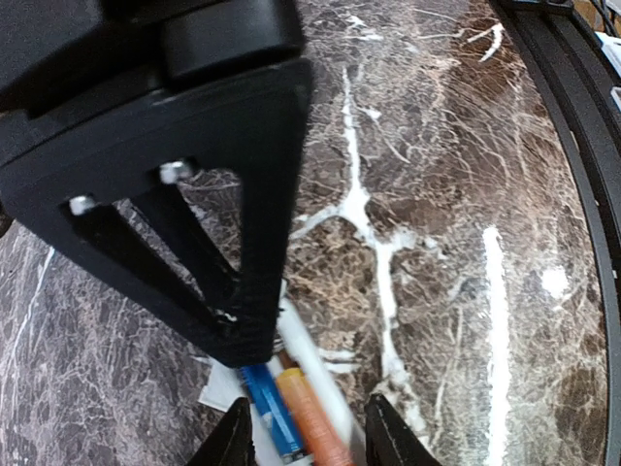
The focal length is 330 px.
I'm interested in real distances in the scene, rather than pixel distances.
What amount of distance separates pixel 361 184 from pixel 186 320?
0.337 ft

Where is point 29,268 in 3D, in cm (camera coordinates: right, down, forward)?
(-21.5, 2.7, 20.0)

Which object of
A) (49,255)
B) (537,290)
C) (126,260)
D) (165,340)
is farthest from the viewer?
(49,255)

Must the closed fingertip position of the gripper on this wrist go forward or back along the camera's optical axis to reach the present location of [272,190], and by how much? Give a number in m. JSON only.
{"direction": "back", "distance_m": 0.037}

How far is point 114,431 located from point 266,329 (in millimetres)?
125

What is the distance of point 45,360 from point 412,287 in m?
0.222

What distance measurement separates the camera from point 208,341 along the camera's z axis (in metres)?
0.086

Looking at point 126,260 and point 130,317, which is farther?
point 130,317

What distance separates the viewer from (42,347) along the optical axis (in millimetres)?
165

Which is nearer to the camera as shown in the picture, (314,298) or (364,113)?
(314,298)

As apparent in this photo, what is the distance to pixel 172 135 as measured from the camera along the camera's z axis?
0.151ft

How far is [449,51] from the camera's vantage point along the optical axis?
0.176 metres

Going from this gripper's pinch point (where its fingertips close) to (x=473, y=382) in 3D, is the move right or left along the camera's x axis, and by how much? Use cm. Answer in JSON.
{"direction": "right", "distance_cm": 6.2}

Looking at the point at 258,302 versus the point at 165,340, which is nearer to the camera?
the point at 258,302

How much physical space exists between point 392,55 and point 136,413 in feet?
0.818

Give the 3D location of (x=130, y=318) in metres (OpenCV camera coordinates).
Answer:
(-0.090, 0.044, 0.156)

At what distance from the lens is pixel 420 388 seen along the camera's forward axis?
110 mm

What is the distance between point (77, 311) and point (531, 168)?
0.863ft

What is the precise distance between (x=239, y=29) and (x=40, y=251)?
259 millimetres

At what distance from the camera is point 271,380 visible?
0.349ft

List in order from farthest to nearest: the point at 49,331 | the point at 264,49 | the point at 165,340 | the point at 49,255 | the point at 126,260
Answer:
the point at 49,255, the point at 49,331, the point at 165,340, the point at 126,260, the point at 264,49

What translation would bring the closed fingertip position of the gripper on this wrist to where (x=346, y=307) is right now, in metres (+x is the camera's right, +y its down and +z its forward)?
(0.015, -0.025, 0.039)

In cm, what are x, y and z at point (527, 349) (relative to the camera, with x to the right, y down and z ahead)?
(8.7, 4.5, 10.4)

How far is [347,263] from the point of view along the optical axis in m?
0.139

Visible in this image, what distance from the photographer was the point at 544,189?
12.6cm

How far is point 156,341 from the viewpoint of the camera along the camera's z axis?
5.77 inches

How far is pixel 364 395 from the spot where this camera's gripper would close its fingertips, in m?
0.032
